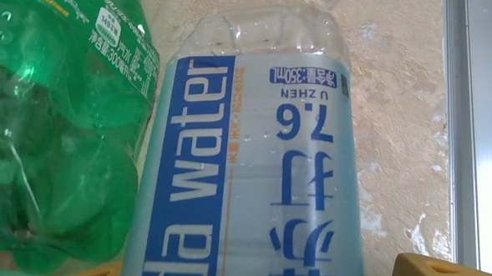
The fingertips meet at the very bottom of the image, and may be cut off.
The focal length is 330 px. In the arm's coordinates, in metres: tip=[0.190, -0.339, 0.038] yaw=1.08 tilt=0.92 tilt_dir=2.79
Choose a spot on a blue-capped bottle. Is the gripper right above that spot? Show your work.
Blue-capped bottle: at (244, 261)
Going straight down, the gripper lands at: (266, 269)
Gap right in the picture ≈ 0.002 m
Gap up in the picture ≈ -0.001 m
Picture right, in the arm's axes = (cos(yaw), sin(yaw)) = (cos(1.08), sin(1.08)) = (0.471, 0.882)
Picture up, in the arm's axes = (-sin(yaw), cos(yaw)) = (-0.882, 0.471)
Move = gap right × picture right + gap up × picture up = 0.002 × (0.471, 0.882) + (-0.001) × (-0.882, 0.471) = (0.002, 0.001) m
New position = tip + move = (0.190, -0.339) + (0.002, 0.001) = (0.192, -0.338) m
Length of the move = √(0.002² + 0.001²) = 0.002 m
Lined up (within 0.02 m)? 0.002 < 0.02, so yes
